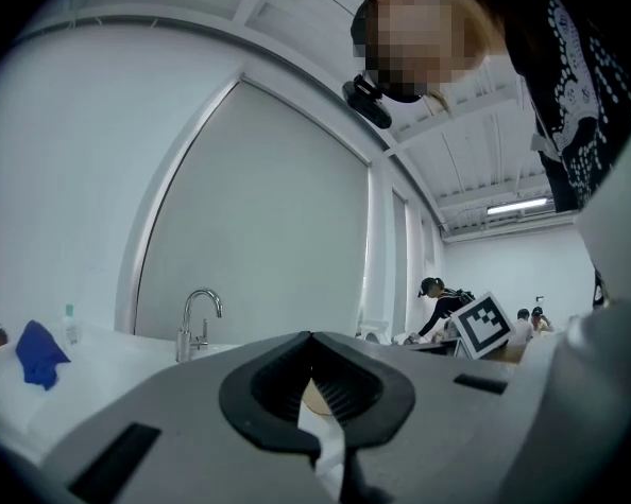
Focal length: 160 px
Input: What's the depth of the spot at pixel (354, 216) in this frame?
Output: 1412 millimetres
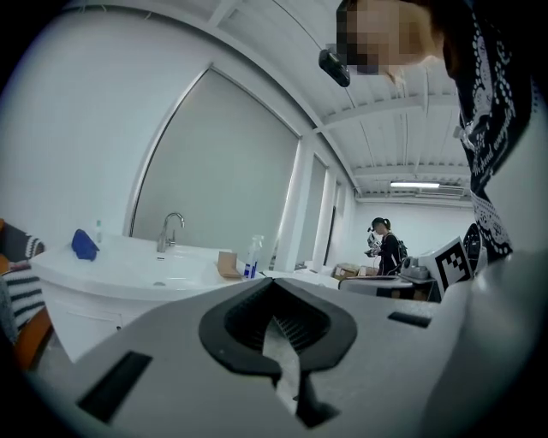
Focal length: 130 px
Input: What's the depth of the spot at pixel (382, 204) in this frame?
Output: 3189 millimetres
